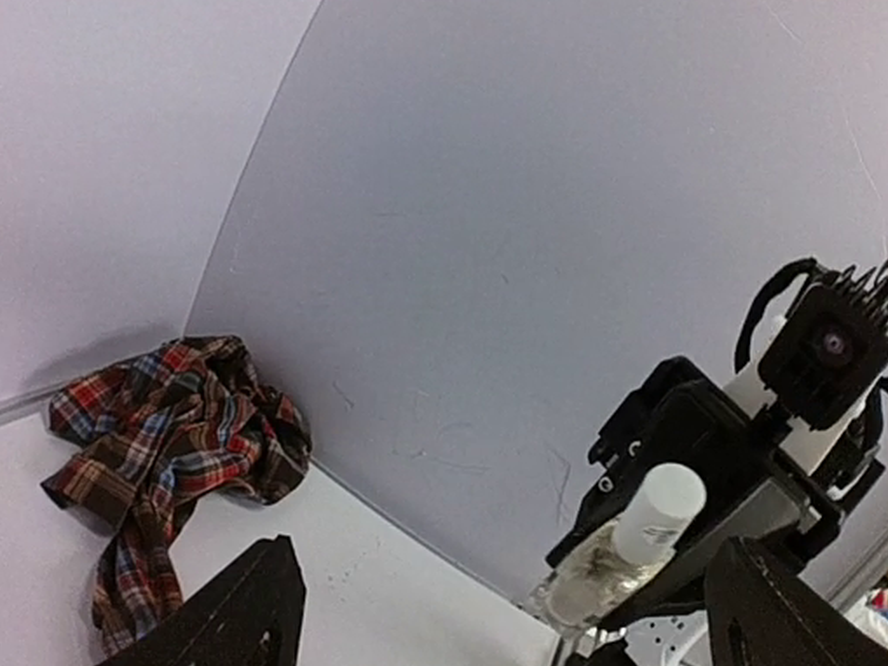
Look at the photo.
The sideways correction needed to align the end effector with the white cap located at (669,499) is 4 centimetres right.
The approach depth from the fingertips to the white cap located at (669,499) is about 3 centimetres.
